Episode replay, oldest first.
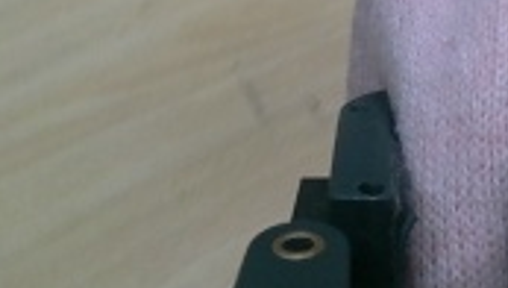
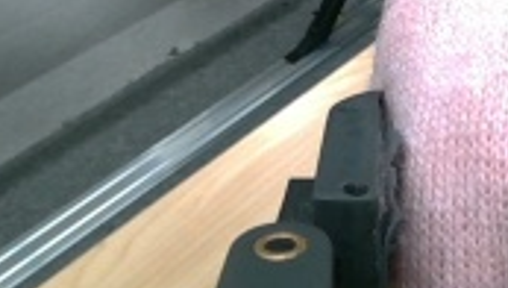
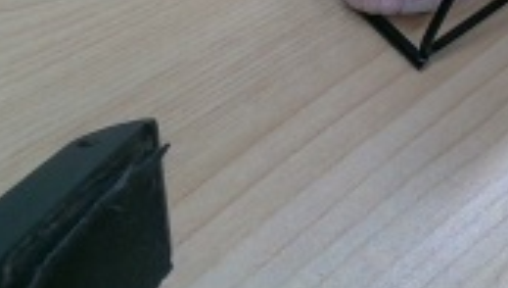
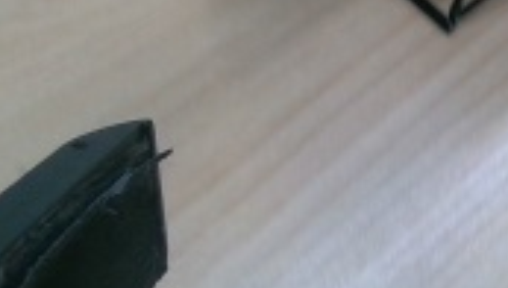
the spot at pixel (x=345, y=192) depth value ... 20 centimeters.
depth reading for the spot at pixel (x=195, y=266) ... 20 centimeters.
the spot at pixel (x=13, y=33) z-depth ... 25 centimeters.
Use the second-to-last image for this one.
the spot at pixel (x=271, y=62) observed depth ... 21 centimeters.
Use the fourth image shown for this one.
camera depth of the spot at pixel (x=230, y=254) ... 20 centimeters.
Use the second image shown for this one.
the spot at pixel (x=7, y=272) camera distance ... 122 centimeters.
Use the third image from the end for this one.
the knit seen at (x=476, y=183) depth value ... 8 centimeters.
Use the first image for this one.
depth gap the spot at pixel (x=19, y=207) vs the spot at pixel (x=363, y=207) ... 20 centimeters.
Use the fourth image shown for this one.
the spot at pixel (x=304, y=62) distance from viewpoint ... 22 centimeters.
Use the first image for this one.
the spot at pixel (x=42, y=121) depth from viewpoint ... 29 centimeters.
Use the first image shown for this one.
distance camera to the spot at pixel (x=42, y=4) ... 33 centimeters.
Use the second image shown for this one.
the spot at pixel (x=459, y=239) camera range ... 9 centimeters.
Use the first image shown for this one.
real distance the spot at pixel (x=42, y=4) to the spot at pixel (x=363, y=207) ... 28 centimeters.
